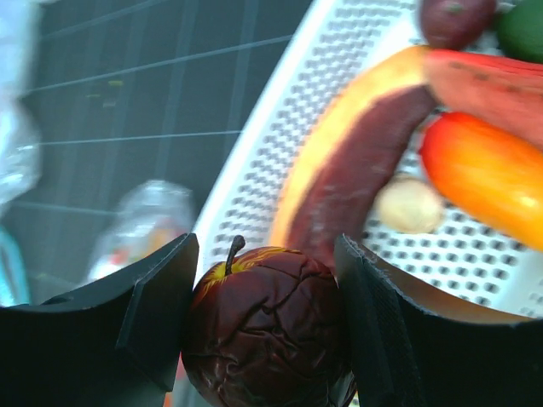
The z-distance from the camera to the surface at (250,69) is 38.7 cm.
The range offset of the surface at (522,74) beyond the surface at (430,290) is 11.2 cm.
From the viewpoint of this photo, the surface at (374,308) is 9.7 cm away.
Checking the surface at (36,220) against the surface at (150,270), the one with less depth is the surface at (150,270).
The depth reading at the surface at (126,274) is 9.3 cm.
